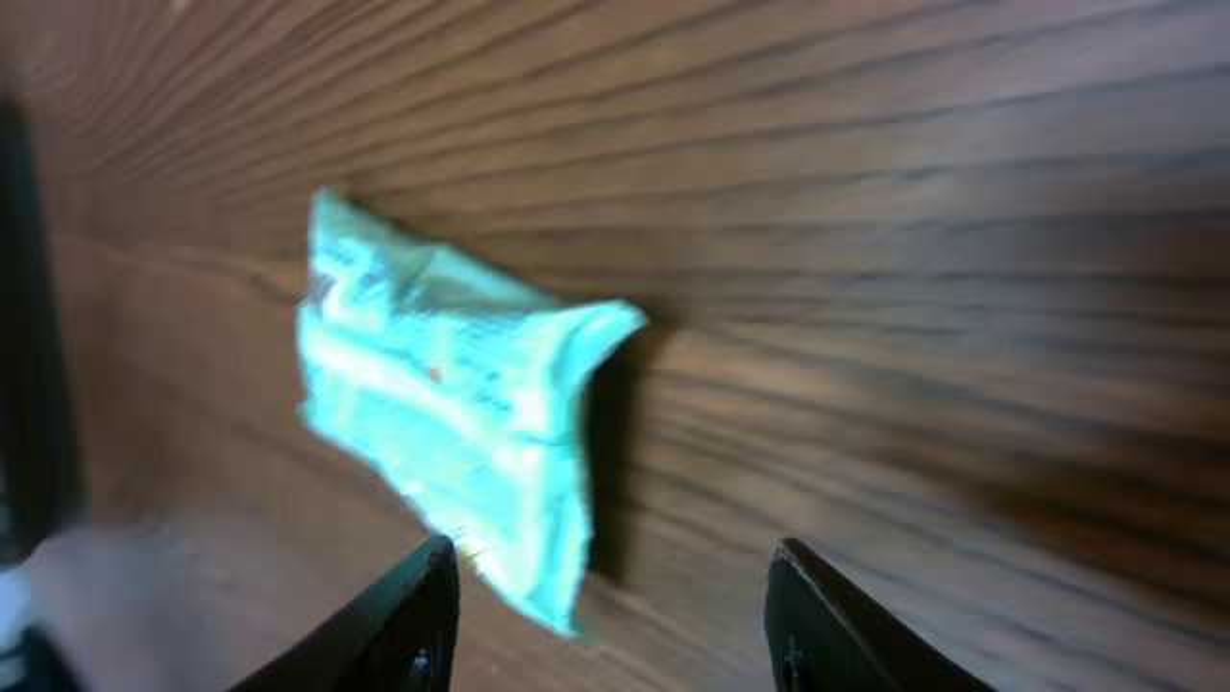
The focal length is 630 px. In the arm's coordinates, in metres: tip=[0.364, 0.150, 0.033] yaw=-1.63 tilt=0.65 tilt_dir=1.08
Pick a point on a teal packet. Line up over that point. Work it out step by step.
Teal packet: at (450, 356)
Where the gripper would land: (729, 480)
Error right in the picture ≈ -0.063 m
Error up in the picture ≈ 0.021 m
Picture right, in the arm's axes = (cos(yaw), sin(yaw)) = (cos(-1.63), sin(-1.63)) = (-0.059, -0.998)
Picture up, in the arm's axes = (-sin(yaw), cos(yaw)) = (0.998, -0.059)
Move = error right × picture right + error up × picture up = -0.063 × (-0.059, -0.998) + 0.021 × (0.998, -0.059) = (0.025, 0.062) m
New position = tip + move = (0.364, 0.150) + (0.025, 0.062) = (0.389, 0.212) m
Length of the move = √(0.025² + 0.062²) = 0.067 m
Lined up before moving (within 0.02 m)? 0.067 ≥ 0.02, so no
